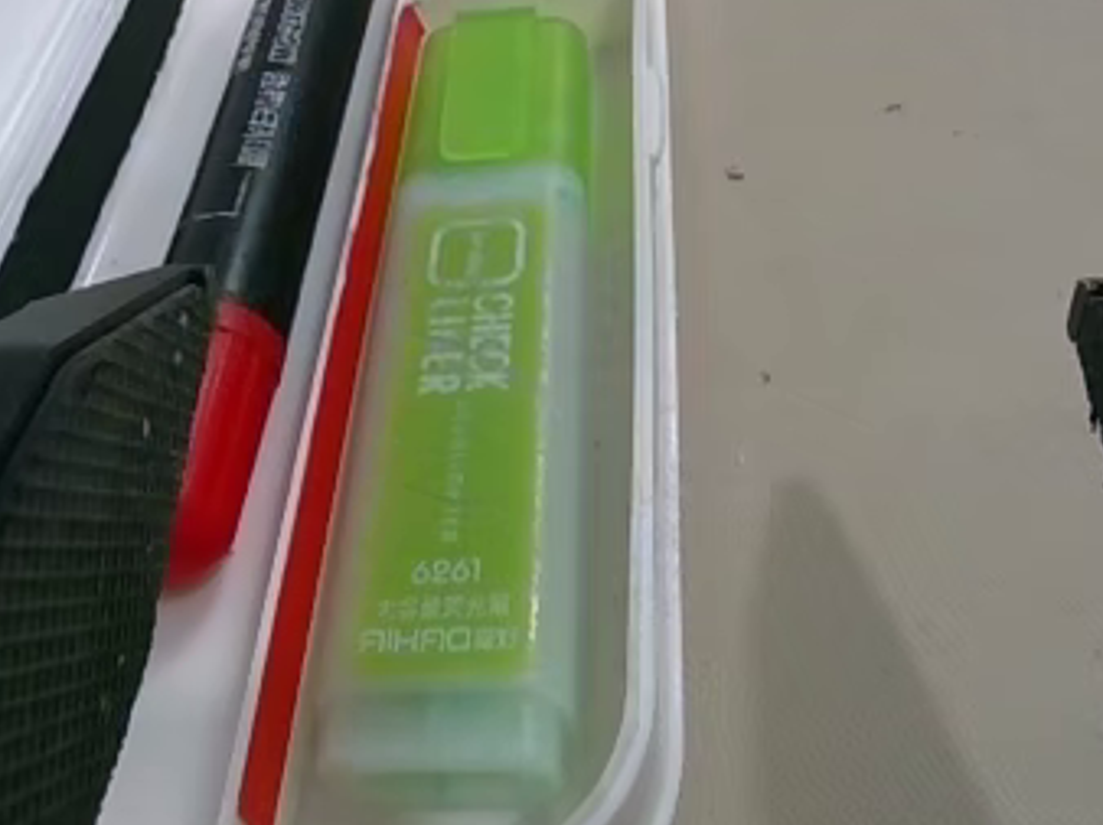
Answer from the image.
<question>camera to the red marker located at column 252, row 207 distance pls
Use inches. Just the number.</question>
<answer>6.4</answer>
<question>Planning a pinch grasp: is the green marker located at column 455, row 653 narrower than the 0.4 inches finger gap?</question>
<answer>no</answer>
<question>Which object lies further away from the lens, the green marker located at column 455, row 653 or the black strip located at column 63, row 207?</question>
<answer>black strip</answer>
